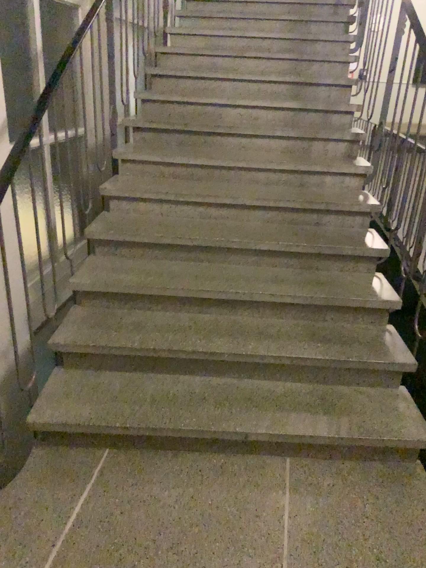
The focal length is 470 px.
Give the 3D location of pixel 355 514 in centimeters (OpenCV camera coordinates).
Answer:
(51, 84, 168)

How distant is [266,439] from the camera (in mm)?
1919

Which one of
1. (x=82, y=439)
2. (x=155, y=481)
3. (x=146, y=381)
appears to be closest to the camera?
(x=155, y=481)

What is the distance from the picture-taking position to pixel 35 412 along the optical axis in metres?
1.90

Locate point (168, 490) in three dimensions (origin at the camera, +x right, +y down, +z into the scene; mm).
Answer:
(-160, 783, 1740)

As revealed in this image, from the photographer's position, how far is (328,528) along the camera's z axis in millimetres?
1627

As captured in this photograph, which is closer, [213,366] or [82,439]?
[82,439]

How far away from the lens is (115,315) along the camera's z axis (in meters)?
2.26

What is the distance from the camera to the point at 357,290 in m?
2.35

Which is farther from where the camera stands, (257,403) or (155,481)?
(257,403)

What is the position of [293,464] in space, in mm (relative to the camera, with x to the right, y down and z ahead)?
(322, 741, 1881)

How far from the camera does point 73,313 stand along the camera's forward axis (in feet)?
7.56

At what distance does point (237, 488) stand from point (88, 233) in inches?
60.0

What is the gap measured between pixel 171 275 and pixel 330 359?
87 centimetres

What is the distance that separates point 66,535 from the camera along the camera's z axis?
5.05 ft

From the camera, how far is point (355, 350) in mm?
2166

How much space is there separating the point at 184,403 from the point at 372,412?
2.60 ft

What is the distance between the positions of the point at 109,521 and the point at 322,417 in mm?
910

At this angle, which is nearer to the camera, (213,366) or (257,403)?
(257,403)

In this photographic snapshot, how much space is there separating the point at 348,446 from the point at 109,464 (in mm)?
960

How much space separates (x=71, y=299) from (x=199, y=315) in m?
0.68

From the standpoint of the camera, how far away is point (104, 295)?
2.42 meters

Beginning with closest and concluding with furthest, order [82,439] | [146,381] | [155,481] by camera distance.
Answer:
[155,481] → [82,439] → [146,381]
